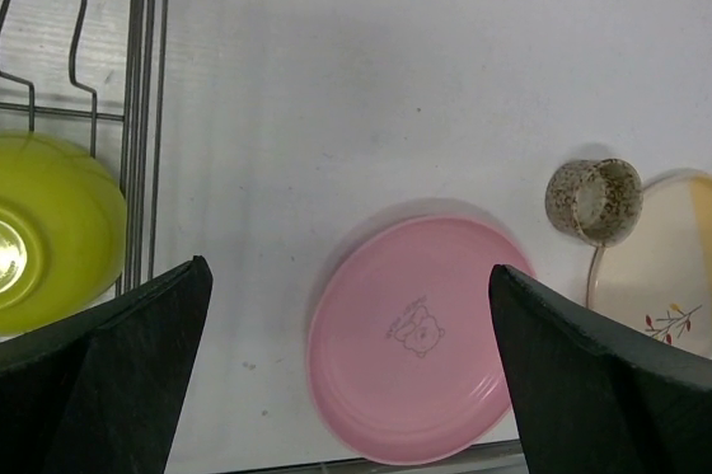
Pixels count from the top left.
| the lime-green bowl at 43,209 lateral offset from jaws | left 148mm |
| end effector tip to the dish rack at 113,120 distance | 225mm |
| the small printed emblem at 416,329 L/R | right |
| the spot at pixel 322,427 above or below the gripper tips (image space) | below |
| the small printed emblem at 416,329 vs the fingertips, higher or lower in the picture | lower |
